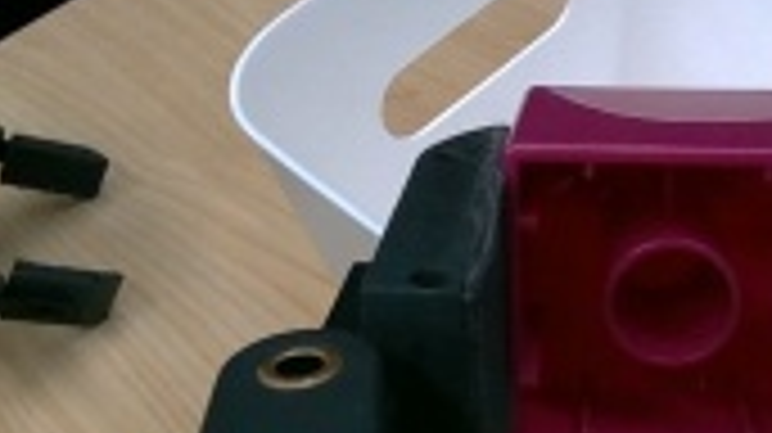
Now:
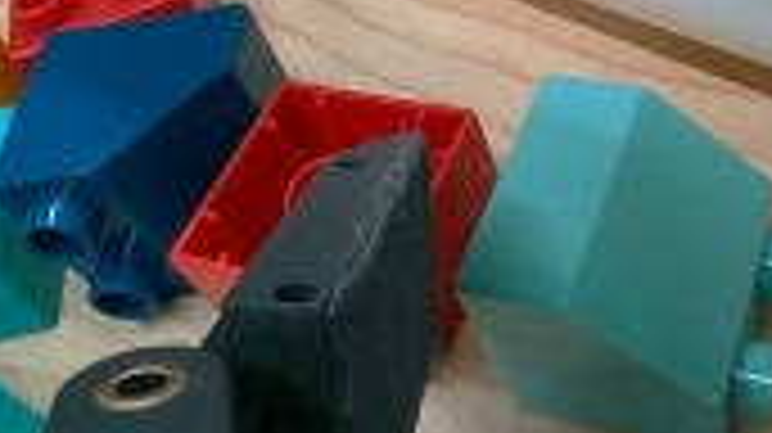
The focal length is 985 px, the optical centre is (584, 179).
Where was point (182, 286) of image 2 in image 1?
out of view
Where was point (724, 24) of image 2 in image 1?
out of view
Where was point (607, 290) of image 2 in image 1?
out of view
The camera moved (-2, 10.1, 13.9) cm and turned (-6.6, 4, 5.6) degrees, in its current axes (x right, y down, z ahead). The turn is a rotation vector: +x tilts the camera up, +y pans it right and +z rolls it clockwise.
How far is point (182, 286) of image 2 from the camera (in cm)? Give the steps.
In image 1: out of view, so can't triangulate
Estimated depth ≈ 14.8 cm
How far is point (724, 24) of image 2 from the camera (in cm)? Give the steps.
In image 1: out of view, so can't triangulate
Estimated depth ≈ 14.2 cm
